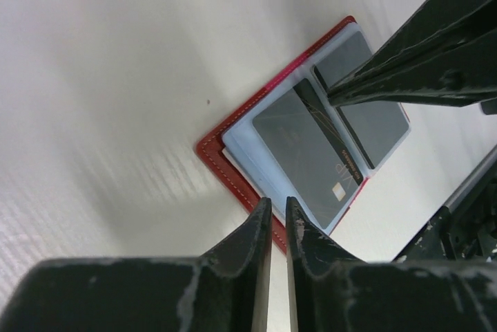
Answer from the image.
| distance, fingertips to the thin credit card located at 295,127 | 2.3 inches |
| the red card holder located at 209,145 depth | 6.5 inches |
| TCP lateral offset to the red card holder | left by 1.5 inches |
